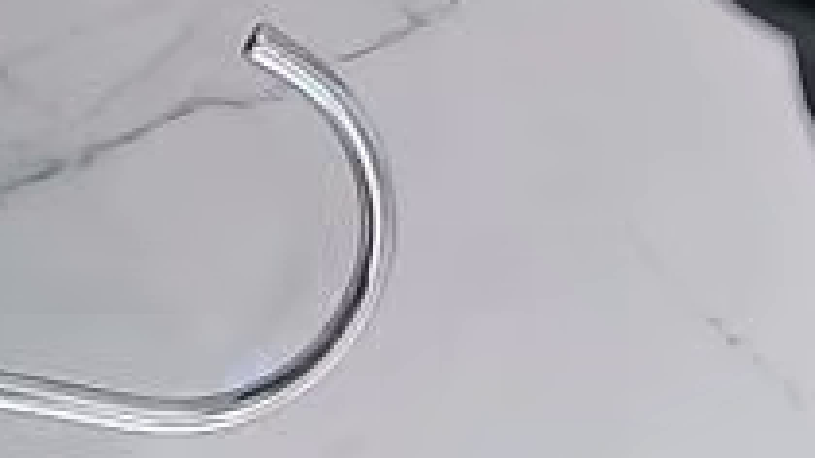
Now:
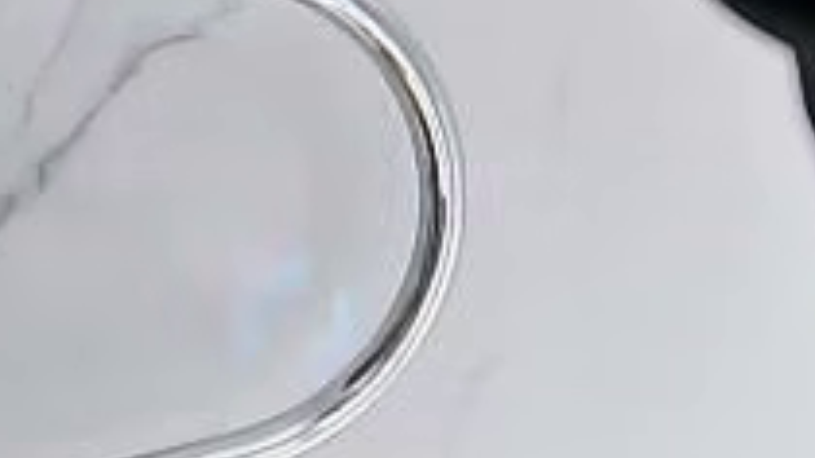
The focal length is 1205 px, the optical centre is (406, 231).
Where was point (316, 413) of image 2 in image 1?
[210, 408]
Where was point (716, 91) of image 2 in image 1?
[620, 307]
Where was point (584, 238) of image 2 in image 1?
[471, 375]
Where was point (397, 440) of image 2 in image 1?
out of view
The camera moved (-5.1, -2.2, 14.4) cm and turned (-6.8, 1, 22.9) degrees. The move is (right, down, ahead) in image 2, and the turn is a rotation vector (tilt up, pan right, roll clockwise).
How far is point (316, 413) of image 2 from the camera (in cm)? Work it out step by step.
In image 1: (210, 408)
Lens distortion: small
Without the rotation = (210, 408) rotated by (6.8, -1, -22.9) degrees = (247, 333)
Disparity in y = 333 - 413 = -80 px
Pixels from centre = 333 - 231 = 102 px
Depth = (focal length * move down - pixels from centre * move ahead) / disparity = (1205 * (-2.2) - 102 * 14.4) / (-80) = (-2651 - 1468.8) / (-80) = -4119.8 / (-80) = 51.5 cm
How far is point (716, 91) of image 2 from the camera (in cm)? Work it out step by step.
In image 1: (620, 307)
Lens distortion: small
Without the rotation = (620, 307) rotated by (6.8, -1, -22.9) degrees = (584, 82)
Disparity in x = 584 - 716 = -132 px
Pixels from centre = 584 - 406 = 178 px
Depth = (focal length * move right - pixels from centre * move ahead) / disparity = (1205 * (-5.1) - 178 * 14.4) / (-132) = (-6145.5 - 2563.2) / (-132) = -8708.7 / (-132) = 66.0 cm
